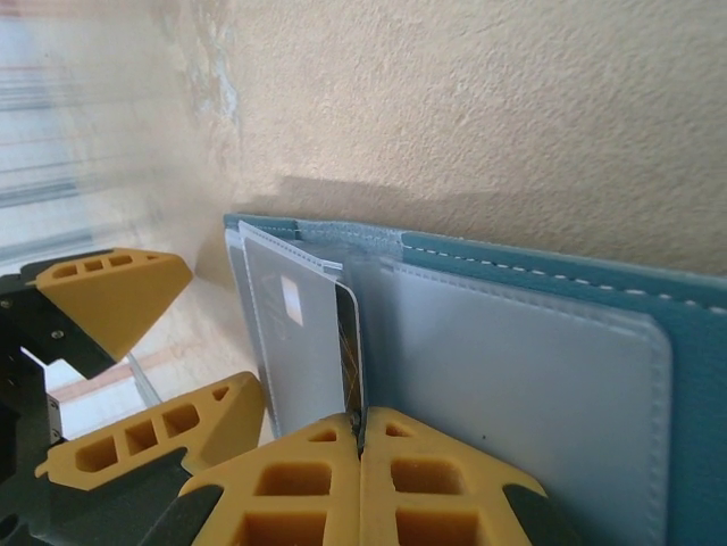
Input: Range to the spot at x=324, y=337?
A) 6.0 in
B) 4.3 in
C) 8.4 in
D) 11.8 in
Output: B)
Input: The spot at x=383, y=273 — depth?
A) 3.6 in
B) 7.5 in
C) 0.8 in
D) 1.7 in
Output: A)
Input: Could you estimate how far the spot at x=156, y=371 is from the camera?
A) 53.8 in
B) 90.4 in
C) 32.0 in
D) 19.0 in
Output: D)
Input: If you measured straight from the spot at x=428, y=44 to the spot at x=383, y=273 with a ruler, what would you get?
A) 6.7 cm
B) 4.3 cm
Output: B)
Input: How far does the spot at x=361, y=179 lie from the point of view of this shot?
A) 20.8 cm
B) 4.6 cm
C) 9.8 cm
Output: C)
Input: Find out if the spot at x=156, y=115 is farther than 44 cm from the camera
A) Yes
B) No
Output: B)
